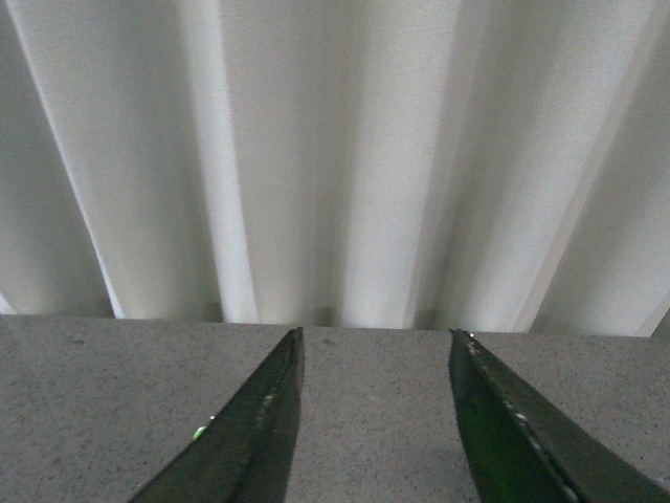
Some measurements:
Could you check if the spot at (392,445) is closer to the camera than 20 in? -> Yep
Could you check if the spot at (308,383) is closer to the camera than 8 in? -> Nope
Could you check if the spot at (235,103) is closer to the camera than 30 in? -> Yep
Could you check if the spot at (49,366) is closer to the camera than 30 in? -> Yep
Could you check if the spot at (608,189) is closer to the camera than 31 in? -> Yep
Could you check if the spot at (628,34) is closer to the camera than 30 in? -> Yep
